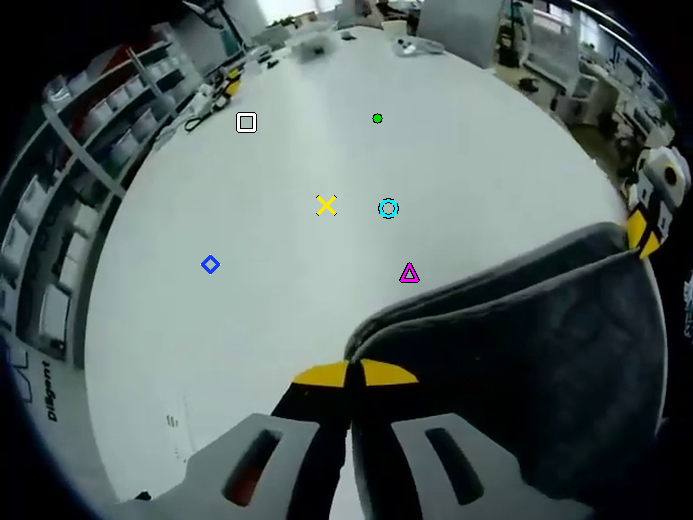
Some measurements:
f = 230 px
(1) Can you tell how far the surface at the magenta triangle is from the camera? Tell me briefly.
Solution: 168 mm from the camera.
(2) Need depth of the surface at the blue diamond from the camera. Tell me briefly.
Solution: Around 224 mm.
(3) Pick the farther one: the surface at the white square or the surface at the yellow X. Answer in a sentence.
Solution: The surface at the white square sits farther back.
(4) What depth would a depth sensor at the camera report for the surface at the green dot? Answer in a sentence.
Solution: It's roughly 263 mm from the lens.
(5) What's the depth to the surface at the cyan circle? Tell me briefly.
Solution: Roughly 196 mm from the viewpoint.
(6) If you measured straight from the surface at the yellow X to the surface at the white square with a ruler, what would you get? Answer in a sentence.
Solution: My estimate is 335 mm.
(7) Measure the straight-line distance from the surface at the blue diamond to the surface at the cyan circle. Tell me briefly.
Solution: Somewhere around 198 mm.
